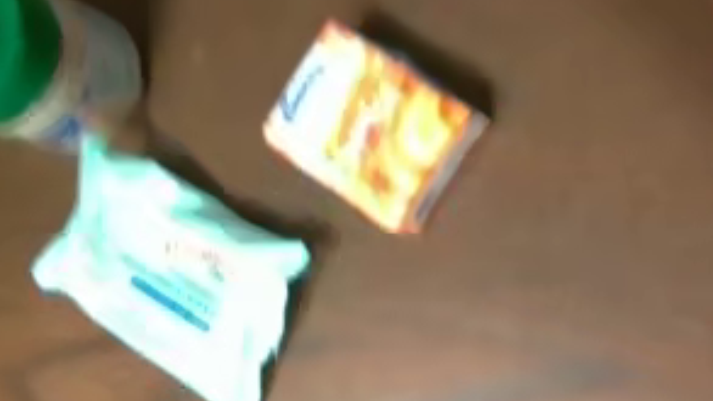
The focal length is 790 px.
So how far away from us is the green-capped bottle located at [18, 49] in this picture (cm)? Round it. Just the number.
29

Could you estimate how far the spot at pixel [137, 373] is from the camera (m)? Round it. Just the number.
0.36

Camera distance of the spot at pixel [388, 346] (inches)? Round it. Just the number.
12

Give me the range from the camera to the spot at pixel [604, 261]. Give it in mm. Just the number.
289

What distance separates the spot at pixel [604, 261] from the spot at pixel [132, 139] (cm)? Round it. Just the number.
22

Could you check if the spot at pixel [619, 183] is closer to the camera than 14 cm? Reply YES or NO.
NO

